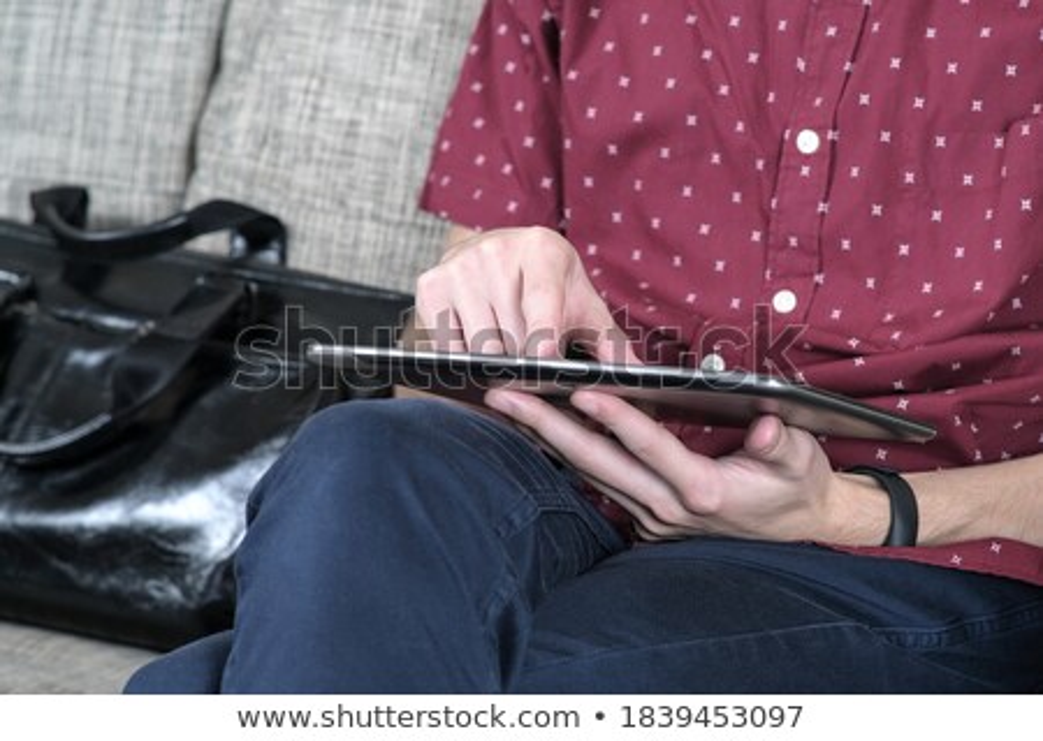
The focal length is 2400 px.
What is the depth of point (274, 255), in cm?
141.0
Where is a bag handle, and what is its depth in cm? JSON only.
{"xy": [156, 235], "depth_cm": 136.2}
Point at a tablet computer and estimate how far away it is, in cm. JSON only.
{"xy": [626, 383], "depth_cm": 90.4}
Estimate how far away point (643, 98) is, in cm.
113.3
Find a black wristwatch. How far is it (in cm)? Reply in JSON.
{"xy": [898, 503], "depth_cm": 103.9}
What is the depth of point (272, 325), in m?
1.330
